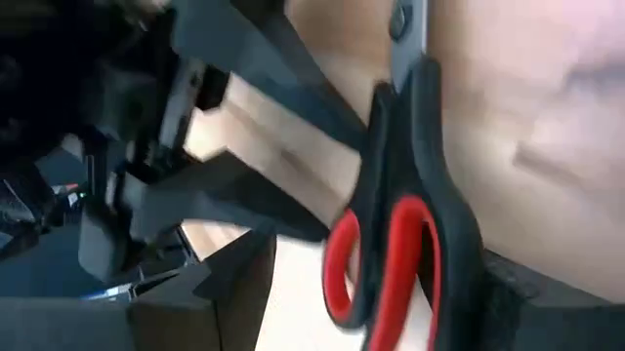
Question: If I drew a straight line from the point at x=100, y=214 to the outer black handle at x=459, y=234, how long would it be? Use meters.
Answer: 0.145 meters

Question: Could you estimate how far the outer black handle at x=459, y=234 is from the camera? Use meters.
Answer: 0.069 meters

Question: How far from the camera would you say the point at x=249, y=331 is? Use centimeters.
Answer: 7.7 centimeters

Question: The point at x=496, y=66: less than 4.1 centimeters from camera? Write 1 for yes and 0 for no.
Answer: 0

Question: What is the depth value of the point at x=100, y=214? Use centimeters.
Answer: 13.9 centimeters

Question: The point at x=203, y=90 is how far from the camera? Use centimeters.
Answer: 14.1 centimeters

